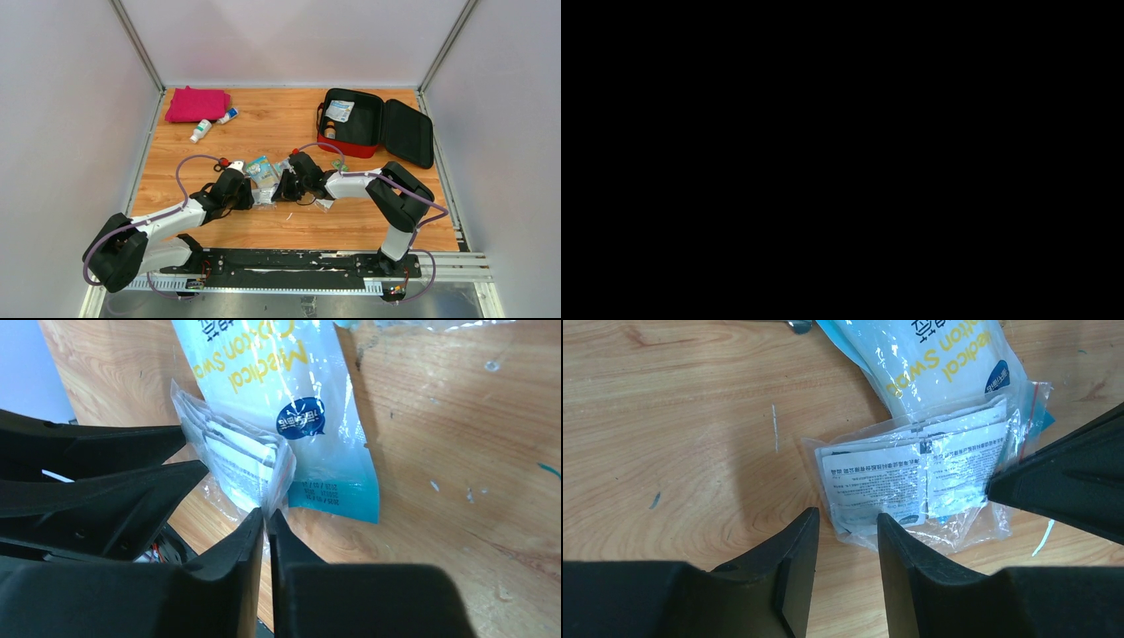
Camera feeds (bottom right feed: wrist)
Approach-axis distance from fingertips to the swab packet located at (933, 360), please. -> 4.7cm.
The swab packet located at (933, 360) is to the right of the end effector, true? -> Yes.
